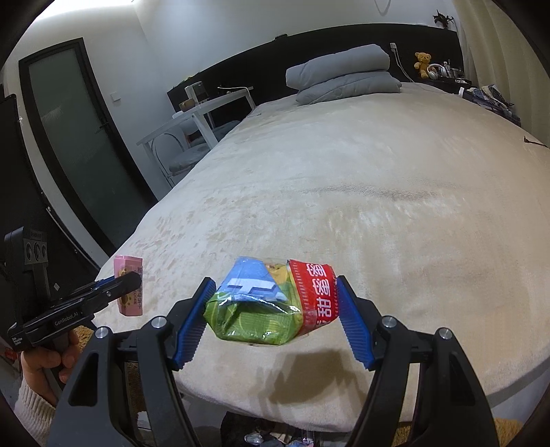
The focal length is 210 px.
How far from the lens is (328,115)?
73.9 centimetres

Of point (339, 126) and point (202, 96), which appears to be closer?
point (339, 126)

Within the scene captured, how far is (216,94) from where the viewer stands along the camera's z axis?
5.694ft

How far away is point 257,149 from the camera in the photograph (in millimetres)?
638

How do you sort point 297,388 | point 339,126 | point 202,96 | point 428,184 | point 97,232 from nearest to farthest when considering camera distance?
1. point 297,388
2. point 428,184
3. point 339,126
4. point 97,232
5. point 202,96

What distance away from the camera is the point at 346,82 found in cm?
96.3

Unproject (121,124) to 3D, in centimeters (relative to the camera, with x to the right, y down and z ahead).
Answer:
(-130.1, -89.6, 130.3)

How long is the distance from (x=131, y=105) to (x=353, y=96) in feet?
6.057

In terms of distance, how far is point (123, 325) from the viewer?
265 mm

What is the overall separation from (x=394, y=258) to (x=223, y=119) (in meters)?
2.144

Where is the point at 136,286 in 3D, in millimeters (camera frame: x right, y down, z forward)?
(-135, 58, 174)

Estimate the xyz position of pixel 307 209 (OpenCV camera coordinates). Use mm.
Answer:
(55, -30, 327)

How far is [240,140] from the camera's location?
842 mm

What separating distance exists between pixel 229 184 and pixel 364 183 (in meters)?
0.300

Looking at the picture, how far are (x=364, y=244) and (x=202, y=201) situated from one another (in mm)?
363

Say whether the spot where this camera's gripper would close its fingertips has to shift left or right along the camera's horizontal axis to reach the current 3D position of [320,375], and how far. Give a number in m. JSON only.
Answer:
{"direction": "right", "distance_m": 0.043}

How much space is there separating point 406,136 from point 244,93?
1622mm

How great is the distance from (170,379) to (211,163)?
0.747 meters

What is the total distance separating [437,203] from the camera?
23.1 cm

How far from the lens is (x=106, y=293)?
14.3cm

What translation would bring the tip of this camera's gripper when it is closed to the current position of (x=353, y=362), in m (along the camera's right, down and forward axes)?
(0.074, 0.087, 0.026)

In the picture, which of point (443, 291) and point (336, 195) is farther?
point (336, 195)

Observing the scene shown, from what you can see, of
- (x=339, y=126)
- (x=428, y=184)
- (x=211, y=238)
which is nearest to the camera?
(x=428, y=184)

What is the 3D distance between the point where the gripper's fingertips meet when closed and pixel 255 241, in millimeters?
190

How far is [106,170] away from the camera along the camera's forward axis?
1227mm

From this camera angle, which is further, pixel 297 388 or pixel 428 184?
pixel 428 184

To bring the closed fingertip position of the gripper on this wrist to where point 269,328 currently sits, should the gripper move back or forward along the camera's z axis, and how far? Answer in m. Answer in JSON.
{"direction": "back", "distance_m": 0.040}
